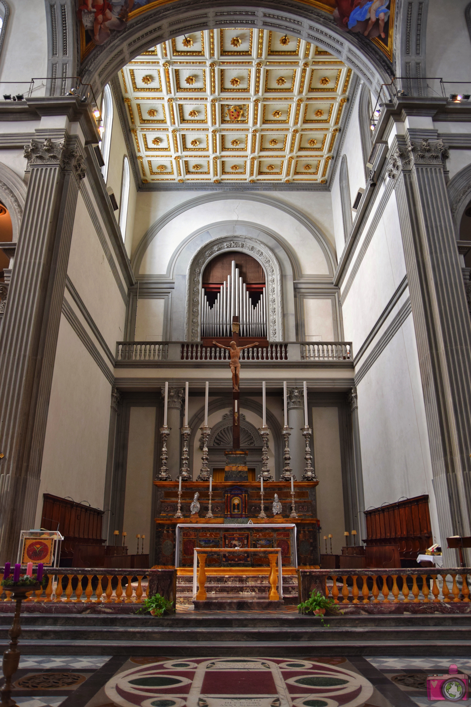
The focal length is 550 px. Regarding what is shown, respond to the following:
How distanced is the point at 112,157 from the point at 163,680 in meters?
13.1

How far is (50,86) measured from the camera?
10.5m

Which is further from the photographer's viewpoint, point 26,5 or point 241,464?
point 26,5

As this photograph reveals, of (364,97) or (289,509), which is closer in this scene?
(289,509)

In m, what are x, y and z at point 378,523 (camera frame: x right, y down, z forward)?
(3.09, 3.67, 11.82)

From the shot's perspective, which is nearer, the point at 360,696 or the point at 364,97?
the point at 360,696

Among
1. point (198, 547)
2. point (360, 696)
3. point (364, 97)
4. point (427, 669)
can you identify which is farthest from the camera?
point (364, 97)

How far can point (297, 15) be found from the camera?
38.3 feet

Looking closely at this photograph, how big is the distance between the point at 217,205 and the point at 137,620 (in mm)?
14341

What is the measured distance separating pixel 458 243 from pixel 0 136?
855 cm

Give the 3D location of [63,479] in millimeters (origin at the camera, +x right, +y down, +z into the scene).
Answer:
(-3128, 2287, 9984)

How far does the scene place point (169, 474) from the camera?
14.2m

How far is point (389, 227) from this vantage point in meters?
11.0

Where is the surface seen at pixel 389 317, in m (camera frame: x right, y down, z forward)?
(3.15, -0.75, 11.24)

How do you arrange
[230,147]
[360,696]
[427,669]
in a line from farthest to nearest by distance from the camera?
[230,147] → [427,669] → [360,696]

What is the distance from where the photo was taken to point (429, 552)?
739cm

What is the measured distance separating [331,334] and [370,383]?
11.9 feet

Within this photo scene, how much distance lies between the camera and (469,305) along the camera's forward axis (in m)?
9.20

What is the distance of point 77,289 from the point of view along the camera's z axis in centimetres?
1077

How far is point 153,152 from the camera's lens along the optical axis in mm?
16953

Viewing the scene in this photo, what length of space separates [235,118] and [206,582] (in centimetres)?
1311

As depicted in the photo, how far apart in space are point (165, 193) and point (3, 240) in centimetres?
648

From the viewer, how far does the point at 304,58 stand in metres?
14.0
